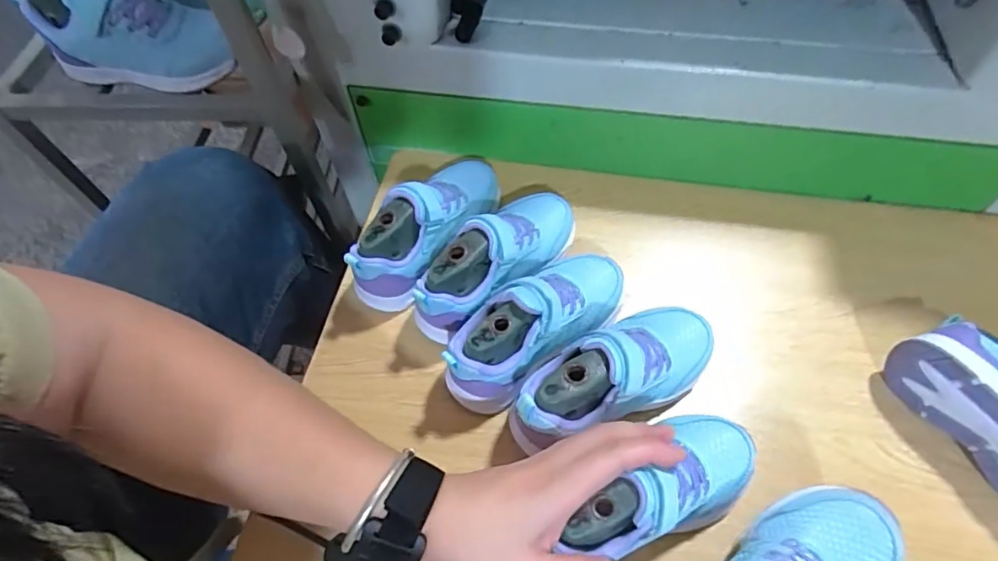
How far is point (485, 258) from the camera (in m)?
0.42
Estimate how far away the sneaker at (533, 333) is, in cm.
42.4
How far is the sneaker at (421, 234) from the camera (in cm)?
46.8
